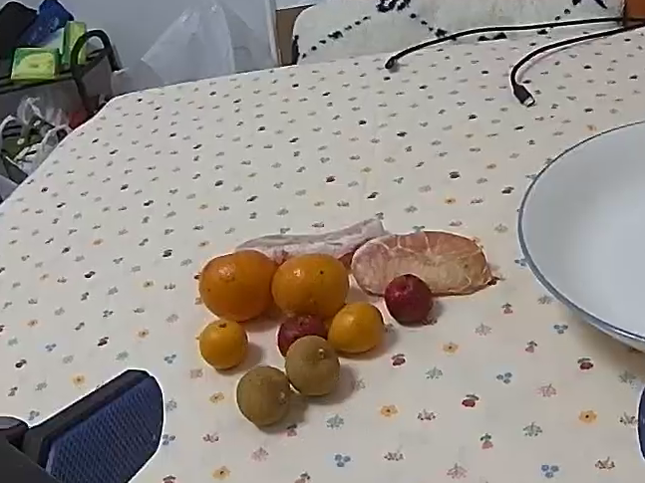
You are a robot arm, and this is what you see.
| nearer to lens (the yellow fruit at (306, 287) / the brown-green fruit at (262, 389)) | The brown-green fruit |
| the yellow fruit at (306, 287) span across | 4 cm |
